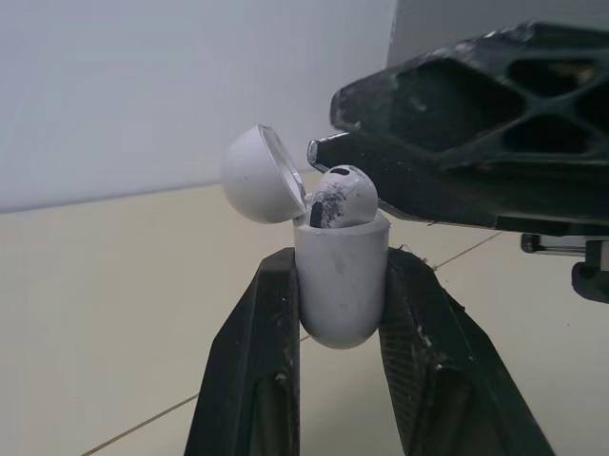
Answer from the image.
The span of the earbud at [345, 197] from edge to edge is 0.014 meters.
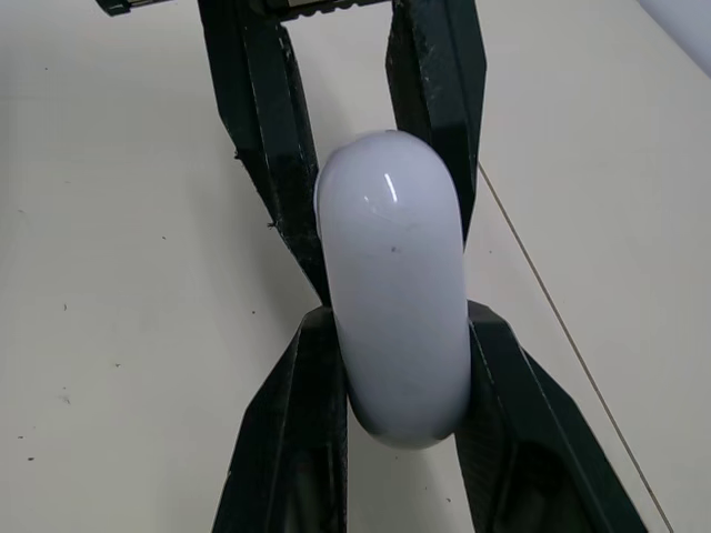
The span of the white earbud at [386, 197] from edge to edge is 0.021 meters.
